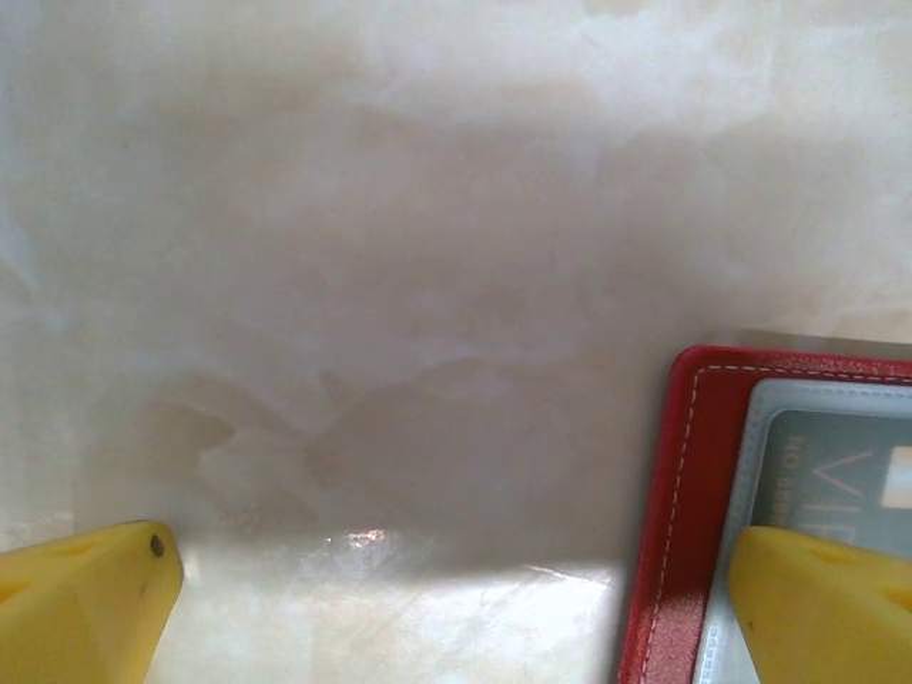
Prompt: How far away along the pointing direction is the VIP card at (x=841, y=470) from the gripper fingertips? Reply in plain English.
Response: In the gripper's forward direction, the gap from the tips to the VIP card at (x=841, y=470) measures 0.6 centimeters.

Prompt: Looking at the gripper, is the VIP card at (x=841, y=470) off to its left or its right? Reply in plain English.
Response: The VIP card at (x=841, y=470) lies to the gripper's right.

